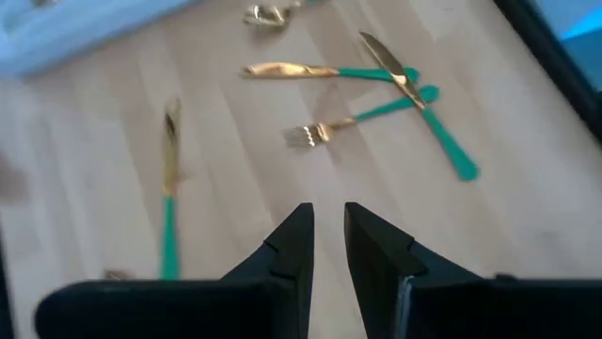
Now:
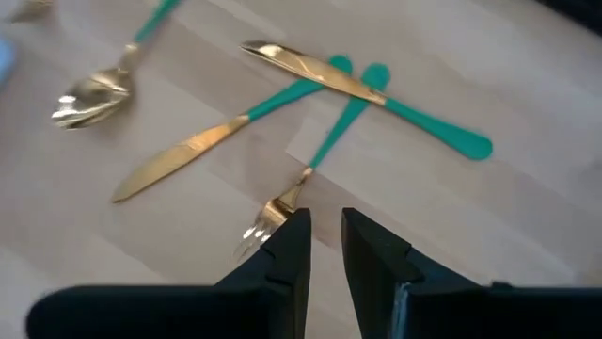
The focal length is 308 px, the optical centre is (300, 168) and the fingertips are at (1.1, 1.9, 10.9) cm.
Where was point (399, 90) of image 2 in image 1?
[438, 108]
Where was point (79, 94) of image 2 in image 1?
[262, 10]
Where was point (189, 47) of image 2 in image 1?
[330, 20]
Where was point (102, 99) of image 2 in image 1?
[270, 18]
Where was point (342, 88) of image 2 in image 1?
[403, 87]
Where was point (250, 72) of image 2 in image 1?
[354, 50]
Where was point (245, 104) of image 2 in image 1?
[339, 64]
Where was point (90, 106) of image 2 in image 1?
[263, 18]
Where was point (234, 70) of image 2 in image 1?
[346, 44]
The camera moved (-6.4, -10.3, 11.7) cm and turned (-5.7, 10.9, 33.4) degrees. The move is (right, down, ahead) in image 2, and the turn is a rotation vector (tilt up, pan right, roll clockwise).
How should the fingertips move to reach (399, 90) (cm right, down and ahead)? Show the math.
Match in image 1: (438, 108)
Lens distortion: small
With the camera's turn undone = (438, 108) rotated by (5.7, -10.9, -33.4) degrees = (317, 32)
Parallax in x = 317 − 399 = -82 px
Pixels from centre = 317 − 300 = 17 px
Depth = (focal length × move right − pixels from centre × move ahead) / parallax = (308 × (-6.4) − 17 × 11.7) / (-82) = (-1971.2 − 198.9) / (-82) = -2170.1 / (-82) = 26.5 cm
Right of the camera = (x − centre x) × depth / focal length = (399 − 300) × 26.5 / 308 = 8.5 cm
Down from the camera = (y − centre y) × depth / focal length = (90 − 168) × 26.5 / 308 = -6.7 cm
From the fingertips = (right, down, depth) − fingertips = (8.5, -6.7, 26.5) − (1.1, 1.9, 10.9) = (7.4, -8.6, 15.6) cm
If I closed now, would that point be between the fingertips? no
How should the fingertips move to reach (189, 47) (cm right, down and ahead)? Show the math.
Match in image 1: (330, 20)
Lens distortion: small
With the camera's turn undone = (330, 20) rotated by (5.7, -10.9, -33.4) degrees = (171, 3)
Parallax in y = 3 − 47 = -44 px
Pixels from centre = 3 − 168 = -165 px
Depth = (focal length × move down − pixels from centre × move ahead) / parallax = (308 × (-10.3) − (-165) × 11.7) / (-44) = (-3172.4 − (-1930.5)) / (-44) = -1241.9 / (-44) = 28.2 cm
Right of the camera = (x − centre x) × depth / focal length = (189 − 300) × 28.2 / 308 = -10.2 cm
Down from the camera = (y − centre y) × depth / focal length = (47 − 168) × 28.2 / 308 = -11.1 cm
From the fingertips = (right, down, depth) − fingertips = (-10.2, -11.1, 28.2) − (1.1, 1.9, 10.9) = (-11.3, -13.0, 17.3) cm
If I closed now, would that point be between the fingertips? no
